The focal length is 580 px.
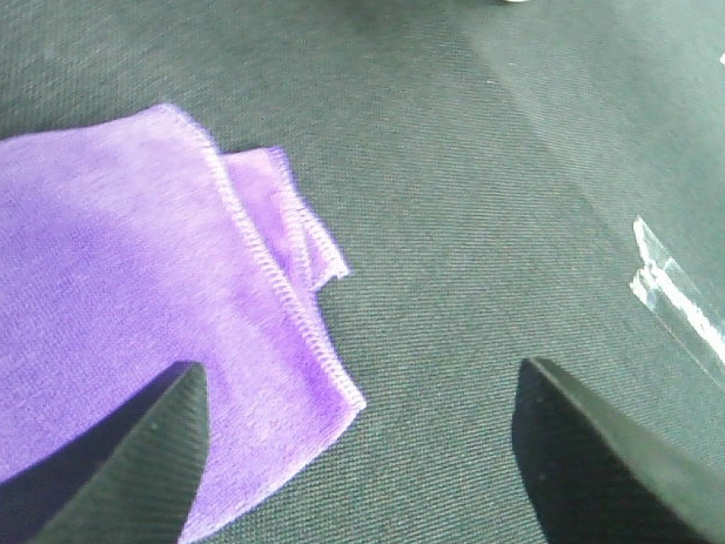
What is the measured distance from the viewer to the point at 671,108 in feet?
1.246

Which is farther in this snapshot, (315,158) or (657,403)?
(657,403)

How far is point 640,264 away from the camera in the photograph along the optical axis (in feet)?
1.112

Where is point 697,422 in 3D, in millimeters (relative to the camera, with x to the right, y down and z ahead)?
(193, 86, 342)

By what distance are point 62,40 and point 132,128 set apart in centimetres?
4.1

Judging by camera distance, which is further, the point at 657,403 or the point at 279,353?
the point at 657,403

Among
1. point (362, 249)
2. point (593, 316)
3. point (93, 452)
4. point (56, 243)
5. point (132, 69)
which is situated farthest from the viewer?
point (593, 316)

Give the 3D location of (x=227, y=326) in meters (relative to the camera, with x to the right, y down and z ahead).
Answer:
(-0.050, 0.020, 0.214)

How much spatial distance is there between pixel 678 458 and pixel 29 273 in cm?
18.4

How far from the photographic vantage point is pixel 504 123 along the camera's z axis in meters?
0.306

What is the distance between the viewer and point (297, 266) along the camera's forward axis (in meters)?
0.233

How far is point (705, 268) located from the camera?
14.46 inches

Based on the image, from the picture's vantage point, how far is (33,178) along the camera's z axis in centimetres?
19.2

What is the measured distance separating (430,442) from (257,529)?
0.264ft

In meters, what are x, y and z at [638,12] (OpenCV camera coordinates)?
(0.184, -0.173, 0.384)

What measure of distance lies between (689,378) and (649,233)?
88 millimetres

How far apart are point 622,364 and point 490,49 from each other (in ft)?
0.607

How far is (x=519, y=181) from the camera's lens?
30.4cm

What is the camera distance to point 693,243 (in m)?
0.365

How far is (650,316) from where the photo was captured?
0.336 m

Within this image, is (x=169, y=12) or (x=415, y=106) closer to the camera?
(x=169, y=12)

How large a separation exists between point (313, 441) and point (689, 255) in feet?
0.886

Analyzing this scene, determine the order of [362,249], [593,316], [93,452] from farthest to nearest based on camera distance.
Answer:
[593,316] → [362,249] → [93,452]
